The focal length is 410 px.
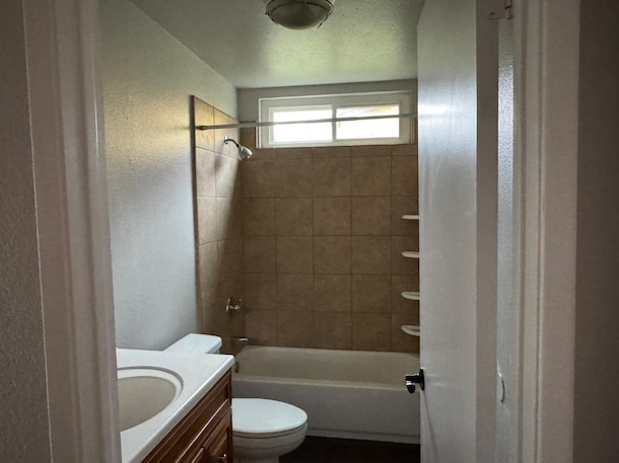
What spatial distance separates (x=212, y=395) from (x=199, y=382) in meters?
0.13

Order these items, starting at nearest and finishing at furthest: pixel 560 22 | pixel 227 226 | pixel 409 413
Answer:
pixel 560 22 < pixel 409 413 < pixel 227 226

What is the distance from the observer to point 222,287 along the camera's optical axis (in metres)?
2.95

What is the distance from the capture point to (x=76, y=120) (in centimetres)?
61

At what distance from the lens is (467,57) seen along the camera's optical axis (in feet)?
2.67

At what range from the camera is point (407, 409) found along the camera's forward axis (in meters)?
2.57

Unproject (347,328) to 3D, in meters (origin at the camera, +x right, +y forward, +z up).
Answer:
(0.30, 3.30, -0.78)

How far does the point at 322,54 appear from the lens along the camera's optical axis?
2.52 m

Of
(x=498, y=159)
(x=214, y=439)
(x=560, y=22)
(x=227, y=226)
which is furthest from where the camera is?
(x=227, y=226)

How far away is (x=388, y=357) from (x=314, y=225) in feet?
3.86

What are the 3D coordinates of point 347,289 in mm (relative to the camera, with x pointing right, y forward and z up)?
(303, 3278, -461)

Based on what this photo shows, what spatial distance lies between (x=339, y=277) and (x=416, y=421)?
1.17m

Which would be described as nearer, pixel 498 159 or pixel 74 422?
pixel 74 422

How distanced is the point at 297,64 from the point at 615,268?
2.47 metres

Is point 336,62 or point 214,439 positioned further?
point 336,62

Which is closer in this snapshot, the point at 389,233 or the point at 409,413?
the point at 409,413

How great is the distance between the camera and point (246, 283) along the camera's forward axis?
3.42 meters

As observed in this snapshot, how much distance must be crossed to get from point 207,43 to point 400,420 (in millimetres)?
2550

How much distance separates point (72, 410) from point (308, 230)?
2.70 meters

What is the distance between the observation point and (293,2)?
171cm

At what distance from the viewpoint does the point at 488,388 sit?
2.52ft

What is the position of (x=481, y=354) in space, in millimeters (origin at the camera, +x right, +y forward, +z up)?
(325, 776, -232)

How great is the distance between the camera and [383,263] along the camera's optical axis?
3216 mm
